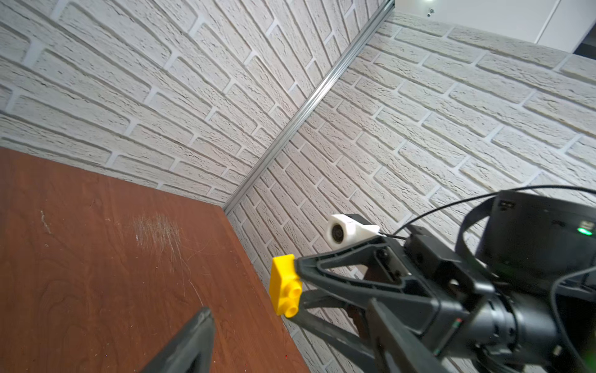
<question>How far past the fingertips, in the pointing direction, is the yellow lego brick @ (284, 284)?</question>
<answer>Around 3.4cm forward.</answer>
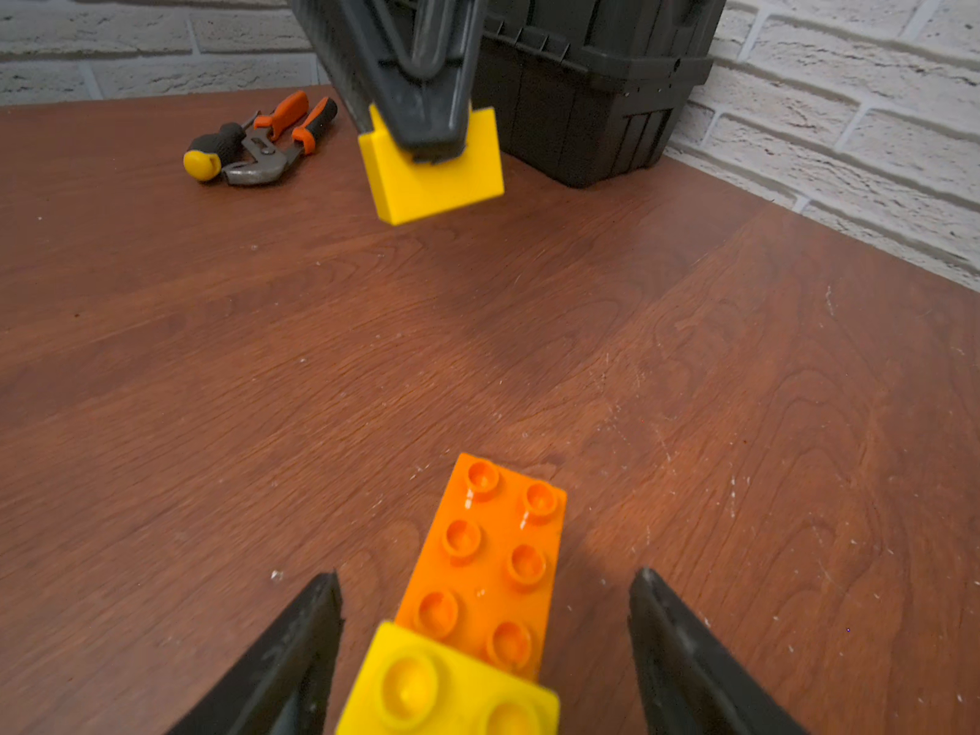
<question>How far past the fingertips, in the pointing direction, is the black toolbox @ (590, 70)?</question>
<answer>Around 37.3cm forward.</answer>
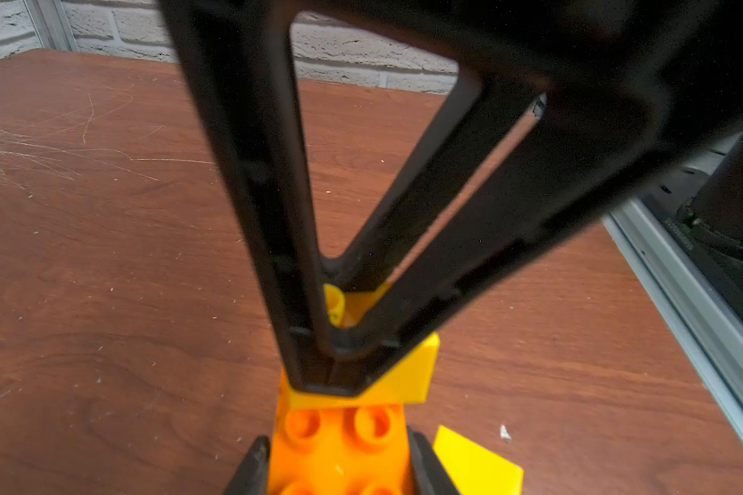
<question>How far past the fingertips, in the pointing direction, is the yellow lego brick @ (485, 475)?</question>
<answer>Around 1.4cm forward.</answer>
